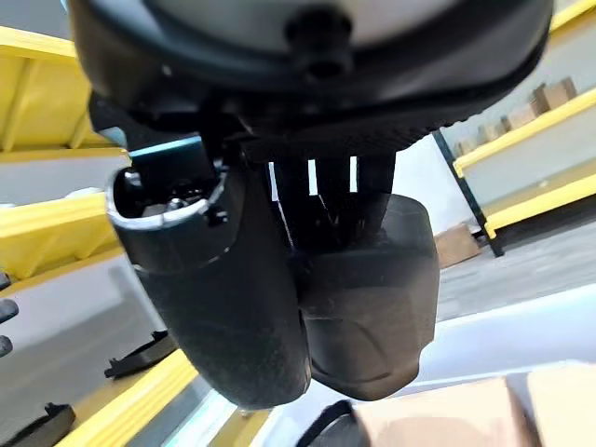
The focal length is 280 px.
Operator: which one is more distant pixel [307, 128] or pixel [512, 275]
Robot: pixel [512, 275]
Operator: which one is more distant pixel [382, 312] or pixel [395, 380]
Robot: pixel [395, 380]
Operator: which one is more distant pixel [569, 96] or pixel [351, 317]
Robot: pixel [569, 96]
